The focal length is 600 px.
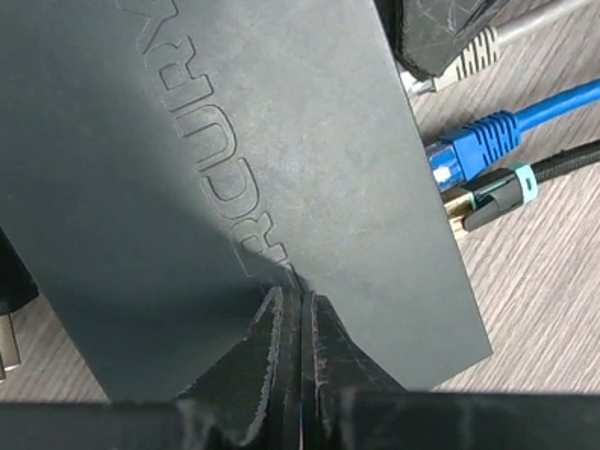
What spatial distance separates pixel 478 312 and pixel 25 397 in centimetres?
12.8

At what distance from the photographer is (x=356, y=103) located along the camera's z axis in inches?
5.63

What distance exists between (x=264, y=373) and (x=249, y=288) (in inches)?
2.25

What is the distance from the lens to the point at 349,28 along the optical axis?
13.8cm

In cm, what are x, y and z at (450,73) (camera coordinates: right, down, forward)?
(4.3, -4.3, 17.0)

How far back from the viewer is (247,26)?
0.133m

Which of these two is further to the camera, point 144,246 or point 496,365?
point 496,365

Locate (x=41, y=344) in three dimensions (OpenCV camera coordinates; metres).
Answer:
(-0.070, 0.033, 0.162)

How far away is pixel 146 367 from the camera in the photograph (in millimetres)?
146

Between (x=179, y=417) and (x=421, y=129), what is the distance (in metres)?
0.158

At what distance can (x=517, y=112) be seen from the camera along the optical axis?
17.4cm

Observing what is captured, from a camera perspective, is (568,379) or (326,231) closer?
(326,231)

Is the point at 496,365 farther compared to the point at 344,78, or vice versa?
the point at 496,365

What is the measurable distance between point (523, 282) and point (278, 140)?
0.111m

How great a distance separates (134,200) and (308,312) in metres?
0.047

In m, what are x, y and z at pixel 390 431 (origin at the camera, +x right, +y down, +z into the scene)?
(0.005, 0.011, 0.033)

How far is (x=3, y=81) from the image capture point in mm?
123

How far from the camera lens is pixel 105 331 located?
5.57 inches

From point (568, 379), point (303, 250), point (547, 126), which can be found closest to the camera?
point (303, 250)

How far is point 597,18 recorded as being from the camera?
189mm

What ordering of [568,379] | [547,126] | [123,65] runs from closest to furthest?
[123,65] < [547,126] < [568,379]

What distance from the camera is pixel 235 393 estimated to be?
0.083 meters
